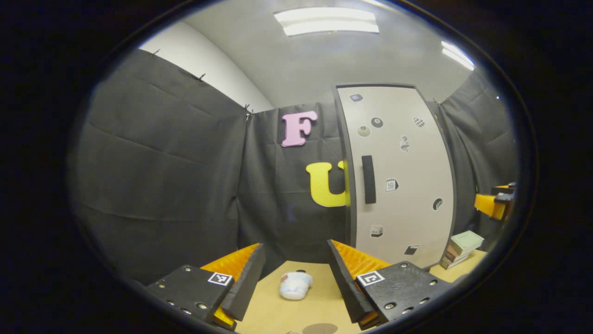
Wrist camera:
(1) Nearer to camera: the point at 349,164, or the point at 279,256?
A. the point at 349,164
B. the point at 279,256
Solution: A. the point at 349,164
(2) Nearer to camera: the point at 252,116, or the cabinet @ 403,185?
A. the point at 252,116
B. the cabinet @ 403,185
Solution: B. the cabinet @ 403,185
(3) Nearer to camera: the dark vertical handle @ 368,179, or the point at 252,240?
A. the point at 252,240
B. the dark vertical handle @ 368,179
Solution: B. the dark vertical handle @ 368,179
